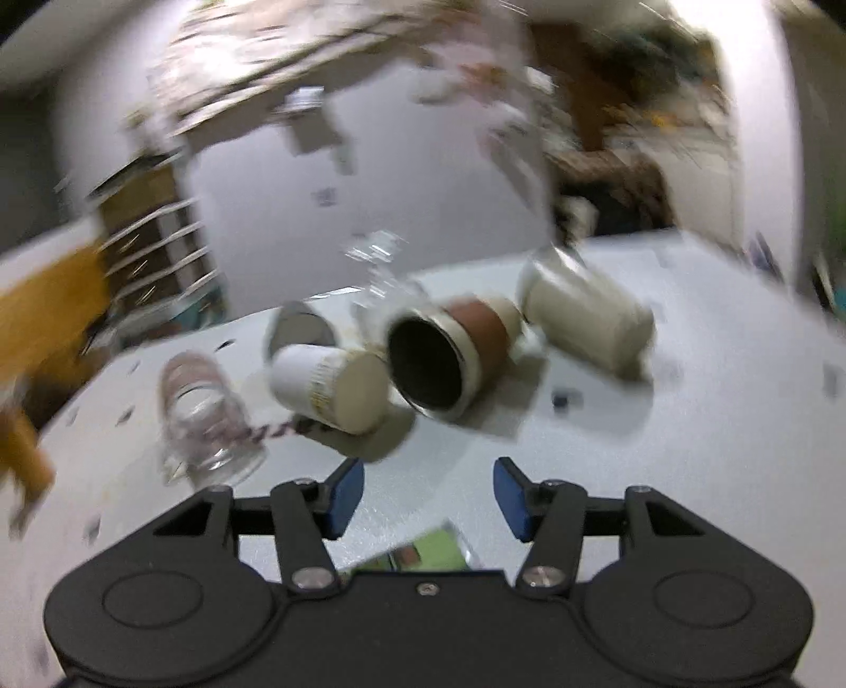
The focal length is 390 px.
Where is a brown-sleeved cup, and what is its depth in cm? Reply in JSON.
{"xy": [439, 359], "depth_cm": 29.2}
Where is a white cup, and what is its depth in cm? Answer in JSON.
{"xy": [339, 388], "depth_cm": 27.1}
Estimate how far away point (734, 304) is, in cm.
33.2
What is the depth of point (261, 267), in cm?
120.8
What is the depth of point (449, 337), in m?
0.255
